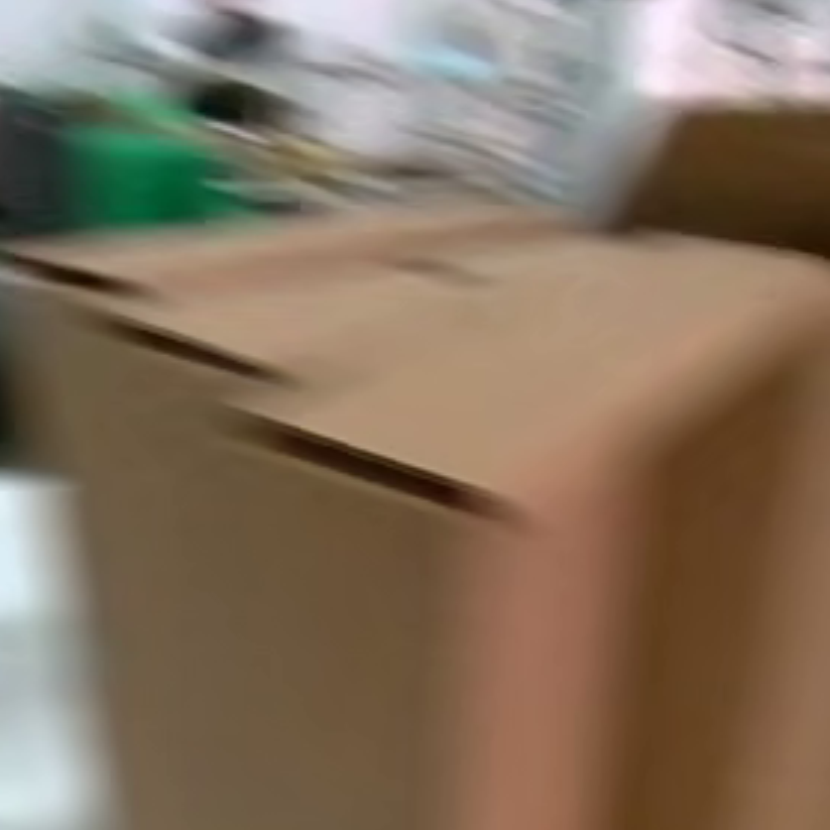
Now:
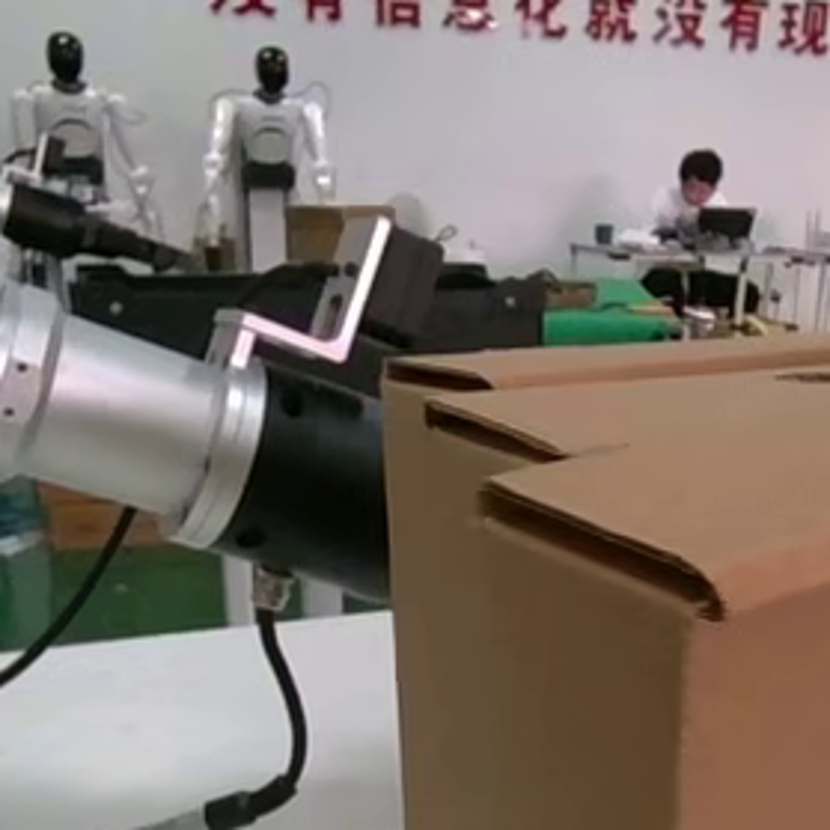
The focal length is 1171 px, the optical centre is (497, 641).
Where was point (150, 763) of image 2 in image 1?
out of view
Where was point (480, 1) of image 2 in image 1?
out of view
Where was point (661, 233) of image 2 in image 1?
[174, 37]
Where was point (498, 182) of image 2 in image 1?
out of view
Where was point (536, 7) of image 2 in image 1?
out of view
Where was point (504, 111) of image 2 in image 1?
out of view
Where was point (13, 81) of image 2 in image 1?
out of view
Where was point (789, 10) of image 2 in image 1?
out of view
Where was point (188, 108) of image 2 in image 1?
out of view
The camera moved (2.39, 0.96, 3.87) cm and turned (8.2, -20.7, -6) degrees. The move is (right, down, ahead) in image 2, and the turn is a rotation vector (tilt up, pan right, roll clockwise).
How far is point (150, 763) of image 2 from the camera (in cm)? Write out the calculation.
Match in image 1: out of view, so can't triangulate
Depth by eye ≈ 57.7 cm
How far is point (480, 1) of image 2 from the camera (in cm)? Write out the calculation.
Match in image 1: out of view, so can't triangulate
Depth by eye ≈ 449.3 cm
